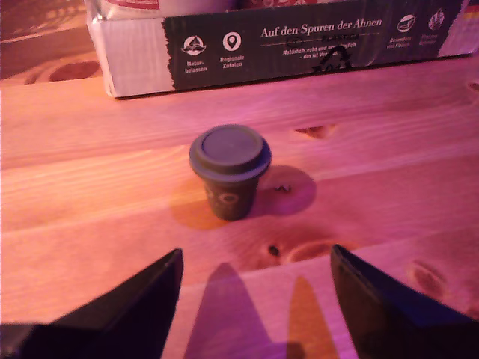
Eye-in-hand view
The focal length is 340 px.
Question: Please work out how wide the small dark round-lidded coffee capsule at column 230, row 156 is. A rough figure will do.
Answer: 3 cm.

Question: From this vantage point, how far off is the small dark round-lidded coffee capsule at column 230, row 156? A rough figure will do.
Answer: 14 cm.

